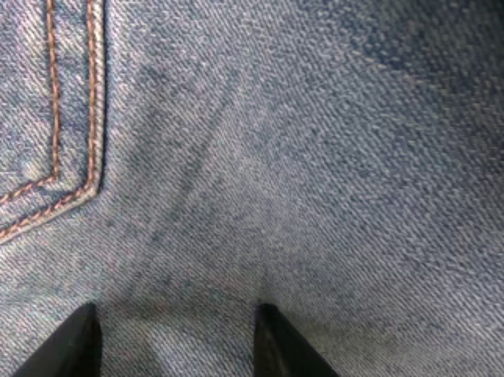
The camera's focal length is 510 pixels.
To get the denim seen at 392,166 straight ahead of the gripper, up or down in its camera view?
(A) down
(B) up
=> (B)
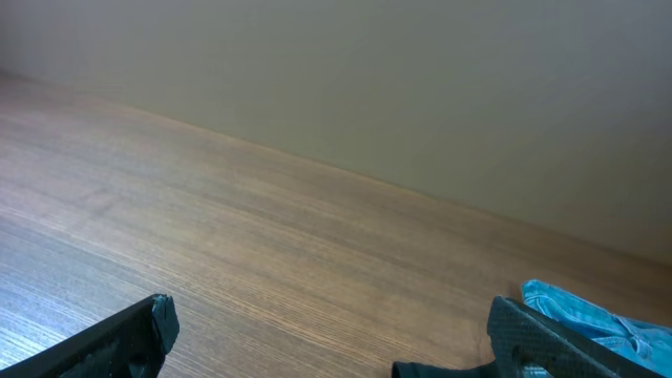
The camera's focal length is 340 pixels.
To get the denim straight ahead of the gripper, up or down in its camera view?
(A) down
(B) up
=> (A)
